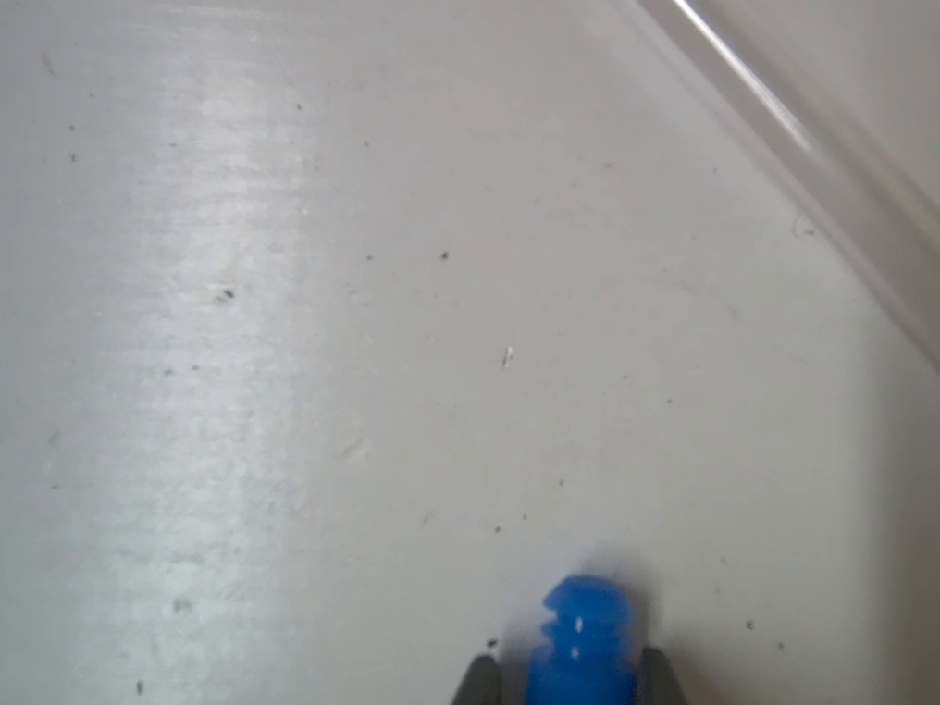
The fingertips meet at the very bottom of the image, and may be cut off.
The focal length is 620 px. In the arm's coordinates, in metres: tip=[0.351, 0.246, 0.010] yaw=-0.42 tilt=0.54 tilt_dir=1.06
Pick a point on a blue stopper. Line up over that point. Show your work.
Blue stopper: at (581, 670)
Going straight down, the gripper lands at: (559, 696)
Offset right in the picture ~ 0.003 m
Offset up in the picture ~ 0.006 m
Picture right, in the arm's axes = (cos(yaw), sin(yaw)) = (cos(-0.42), sin(-0.42)) = (0.913, -0.408)
Picture up, in the arm's axes = (-sin(yaw), cos(yaw)) = (0.408, 0.913)
Move = offset right * picture right + offset up * picture up = 0.003 * (0.913, -0.408) + 0.006 * (0.408, 0.913) = (0.005, 0.004) m
Target = tip + move = (0.351, 0.246) + (0.005, 0.004) = (0.356, 0.250) m
Distance to move = sqrt(0.005**2 + 0.004**2) = 0.006 m
Lined up already (within 0.02 m)? 0.006 < 0.02, so yes
